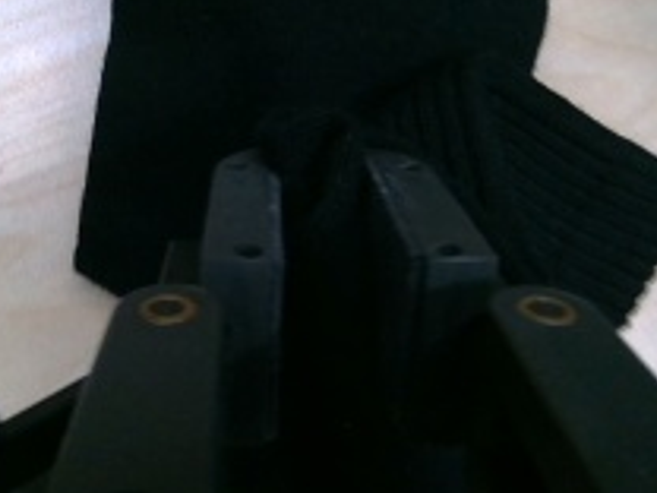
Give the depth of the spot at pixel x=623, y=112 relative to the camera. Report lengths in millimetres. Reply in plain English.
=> 169 millimetres, roughly.
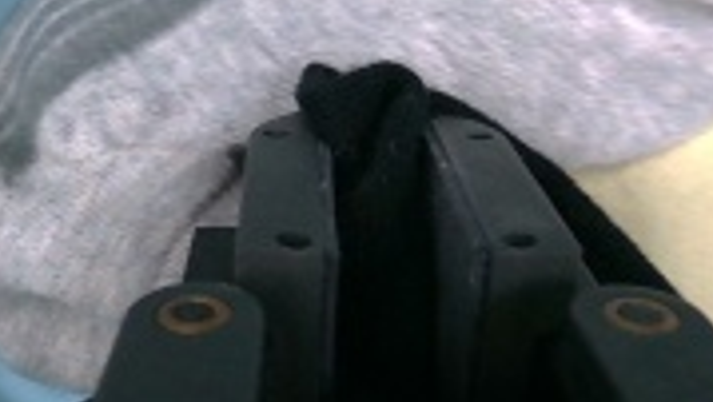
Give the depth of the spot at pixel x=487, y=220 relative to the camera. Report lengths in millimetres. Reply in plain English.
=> 87 millimetres, roughly.
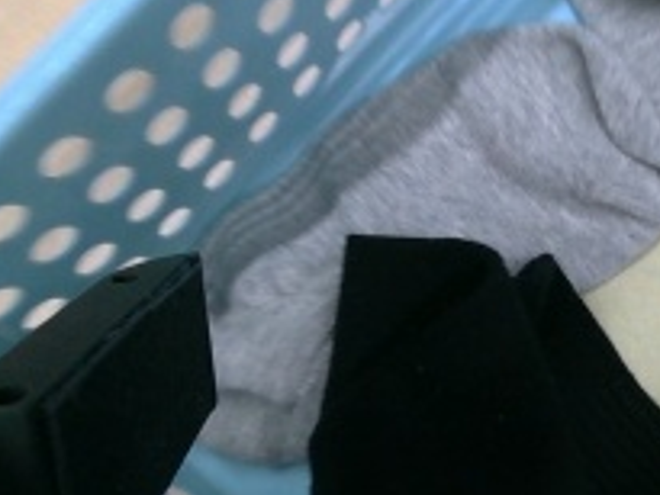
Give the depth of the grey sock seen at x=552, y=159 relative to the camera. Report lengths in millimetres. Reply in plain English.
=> 171 millimetres, roughly.
